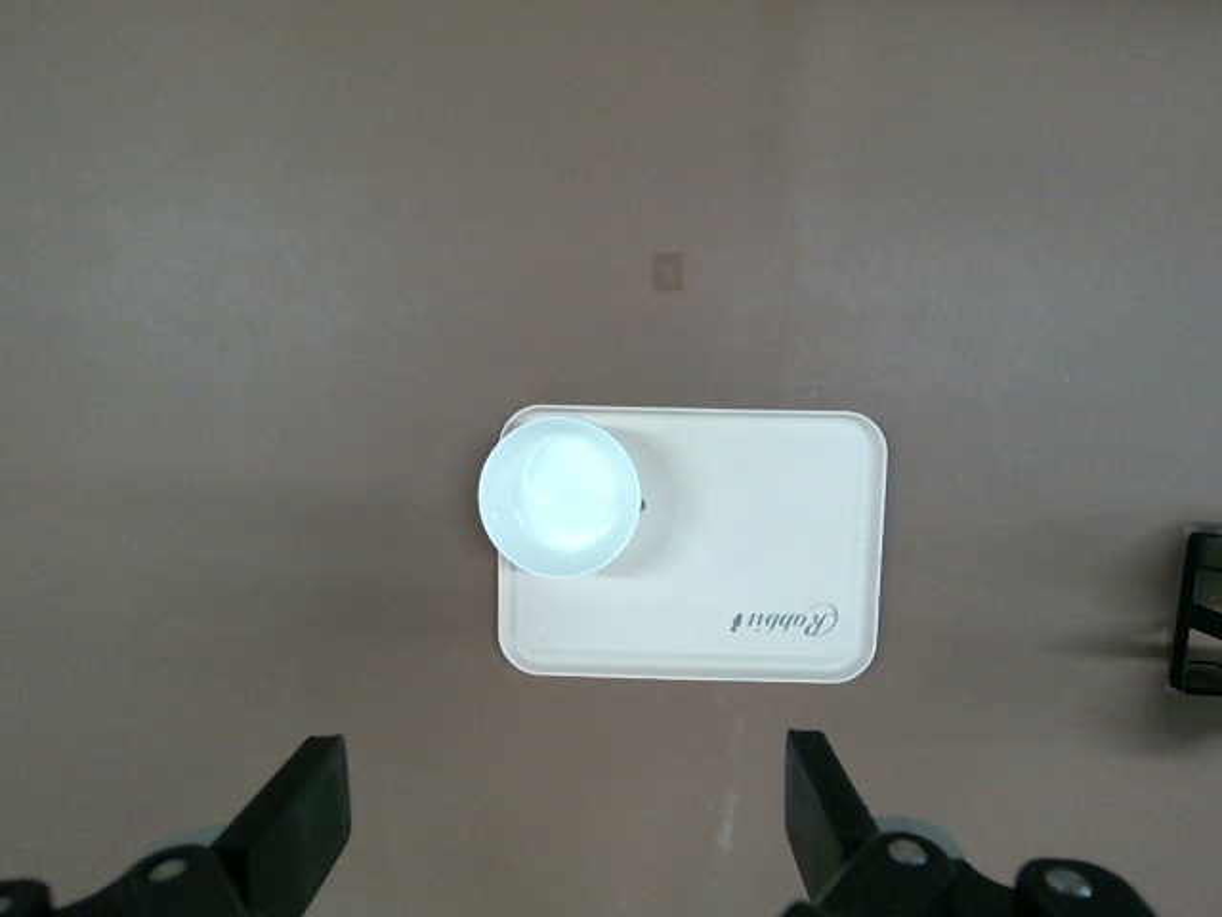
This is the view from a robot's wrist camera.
Jaw opening for the white bowl? Use cm. Roughly is fine. Digits only.
12
The white bowl is how far from the camera? Use cm. Roughly is fine. Digits only.
58
